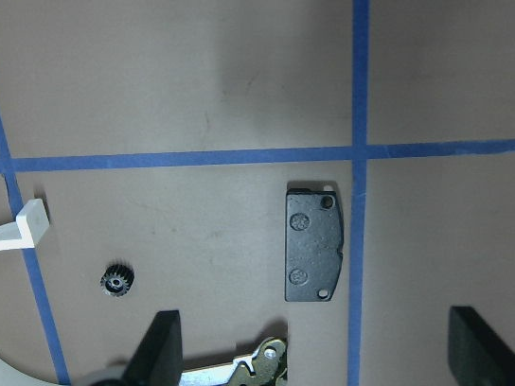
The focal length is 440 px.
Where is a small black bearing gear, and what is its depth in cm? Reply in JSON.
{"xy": [116, 281], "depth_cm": 32.7}
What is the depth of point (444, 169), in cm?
30.1
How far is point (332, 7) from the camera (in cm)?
26.6
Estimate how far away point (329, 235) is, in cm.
31.1
